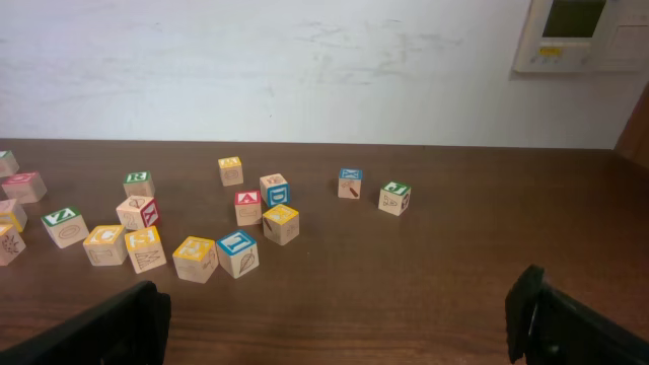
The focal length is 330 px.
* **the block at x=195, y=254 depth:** 12.4 in
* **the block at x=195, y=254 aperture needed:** 1.8 in
